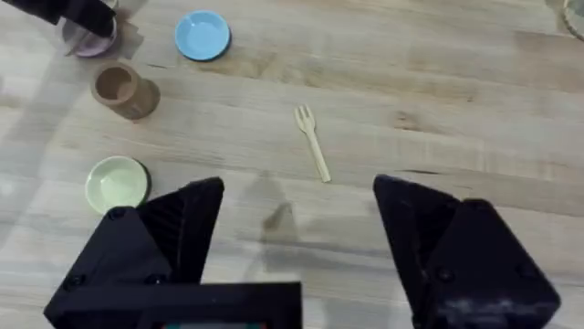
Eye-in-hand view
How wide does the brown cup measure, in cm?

around 5.5cm

